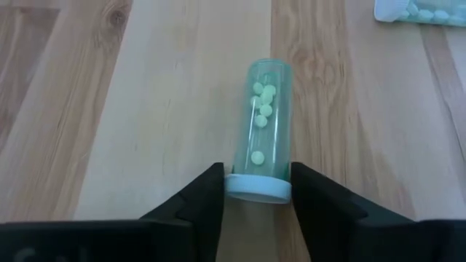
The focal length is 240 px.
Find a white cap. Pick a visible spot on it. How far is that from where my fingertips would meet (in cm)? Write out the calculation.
Where the fingertips would meet: pixel (257, 174), depth ~ 11.0 cm
White cap: pixel (251, 188), depth ~ 9.0 cm
Ahead = object depth - fingertip depth = 9.0 - 11.0 = -2.0 cm
Right of the fingertips ~ -0.4 cm
Down from the fingertips ~ 0.2 cm
Straight-line distance = sqrt(ahead**2 + right**2 + down**2) = sqrt((-2.0)**2 + (-0.4)**2 + 0.2**2) = 2.0 cm
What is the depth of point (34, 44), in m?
0.135
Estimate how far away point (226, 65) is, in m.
0.129
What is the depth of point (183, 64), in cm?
13.0
